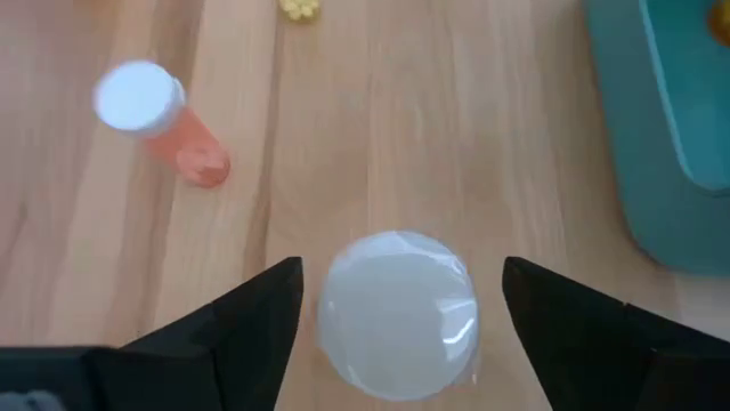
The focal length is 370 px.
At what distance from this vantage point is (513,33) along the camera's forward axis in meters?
0.204

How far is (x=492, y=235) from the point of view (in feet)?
0.565

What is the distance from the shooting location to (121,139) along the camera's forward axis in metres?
0.184

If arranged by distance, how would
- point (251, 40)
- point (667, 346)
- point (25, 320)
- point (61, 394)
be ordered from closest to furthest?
point (61, 394)
point (667, 346)
point (25, 320)
point (251, 40)

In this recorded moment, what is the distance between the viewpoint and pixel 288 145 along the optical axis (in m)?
0.184

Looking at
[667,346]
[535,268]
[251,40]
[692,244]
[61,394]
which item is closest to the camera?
[61,394]

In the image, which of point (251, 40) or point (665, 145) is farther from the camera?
point (251, 40)

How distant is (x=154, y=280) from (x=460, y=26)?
0.204m

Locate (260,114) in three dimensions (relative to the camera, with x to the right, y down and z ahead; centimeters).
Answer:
(-5.5, -4.7, 18.9)

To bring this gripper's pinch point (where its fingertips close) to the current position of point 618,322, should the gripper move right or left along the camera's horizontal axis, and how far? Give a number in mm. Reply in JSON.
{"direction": "right", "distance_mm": 35}

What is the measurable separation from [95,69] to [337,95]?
0.431 feet

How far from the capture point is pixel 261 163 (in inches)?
7.14

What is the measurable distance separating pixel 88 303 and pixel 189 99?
107 millimetres

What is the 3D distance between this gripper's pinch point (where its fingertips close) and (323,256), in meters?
0.067

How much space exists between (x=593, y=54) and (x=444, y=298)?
0.576 ft

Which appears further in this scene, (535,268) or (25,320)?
(25,320)

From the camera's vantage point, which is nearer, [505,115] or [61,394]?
[61,394]

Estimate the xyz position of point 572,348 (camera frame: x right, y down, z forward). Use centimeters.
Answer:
(4.2, 2.9, 7.6)

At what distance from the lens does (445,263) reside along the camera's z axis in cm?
10.1

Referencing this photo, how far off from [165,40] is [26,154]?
0.090 m

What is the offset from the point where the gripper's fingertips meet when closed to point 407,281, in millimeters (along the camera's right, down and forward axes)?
(1, 2, -9)

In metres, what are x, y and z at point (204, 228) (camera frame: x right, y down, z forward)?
(-0.076, 0.010, 0.172)

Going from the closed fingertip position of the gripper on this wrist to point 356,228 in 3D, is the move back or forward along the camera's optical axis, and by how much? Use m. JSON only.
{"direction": "forward", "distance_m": 0.063}

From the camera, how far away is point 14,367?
0.034 metres

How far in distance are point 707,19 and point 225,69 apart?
26.7 cm

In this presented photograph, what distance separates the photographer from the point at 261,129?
18.7cm

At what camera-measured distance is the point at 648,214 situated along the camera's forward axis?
0.152 metres
